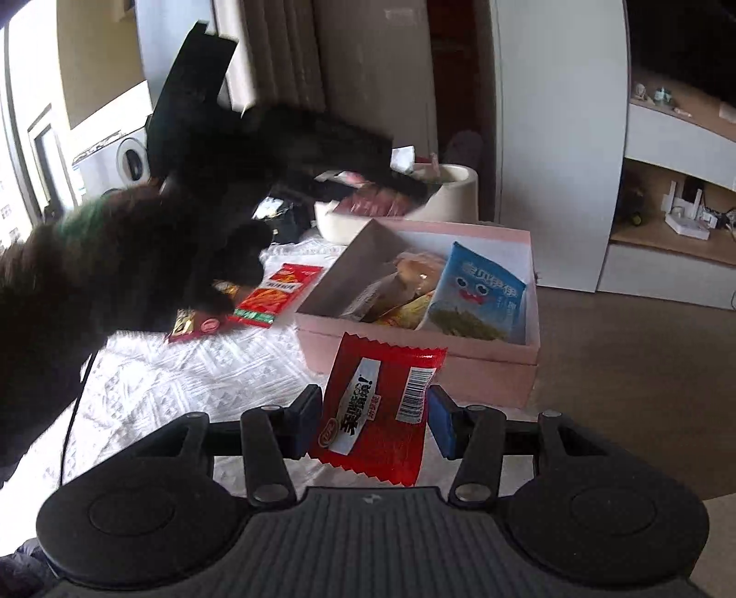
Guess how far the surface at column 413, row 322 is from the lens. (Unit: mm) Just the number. 297
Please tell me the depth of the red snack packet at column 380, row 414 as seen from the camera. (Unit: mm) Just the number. 134
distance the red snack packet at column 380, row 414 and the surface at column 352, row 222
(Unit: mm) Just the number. 389
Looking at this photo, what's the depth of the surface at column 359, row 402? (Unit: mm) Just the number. 139
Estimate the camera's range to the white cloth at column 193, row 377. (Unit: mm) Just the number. 308
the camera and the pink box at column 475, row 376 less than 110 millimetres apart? No
